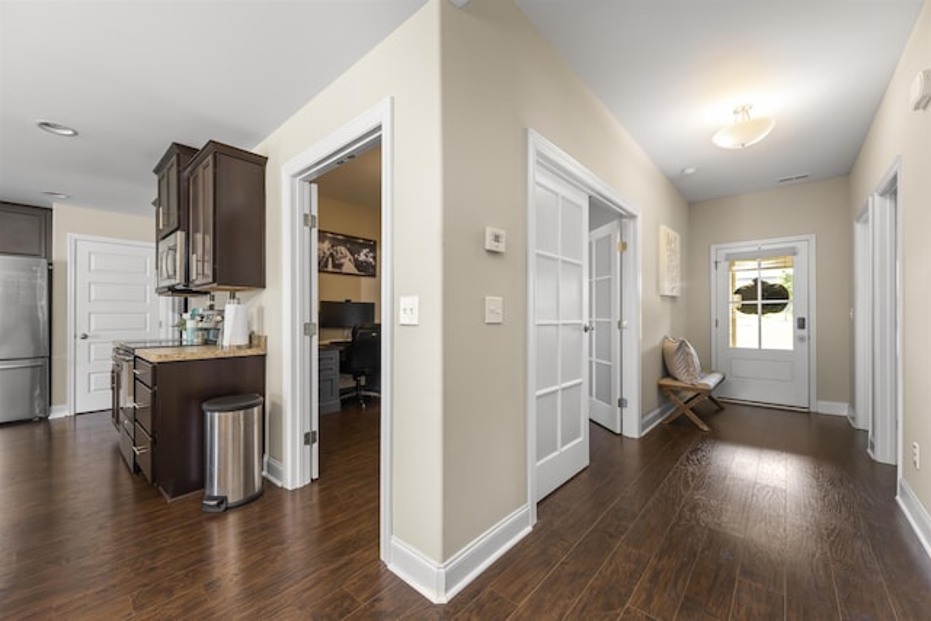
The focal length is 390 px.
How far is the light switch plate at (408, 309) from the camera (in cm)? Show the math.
Opposite edges: (409, 295), (409, 326)
True size: about 12.9 cm
Size in the image = 326 - 295 = 31 px
Depth = focal length * true size / size in the image = 390 * 12.9 / 31 = 162.3 cm
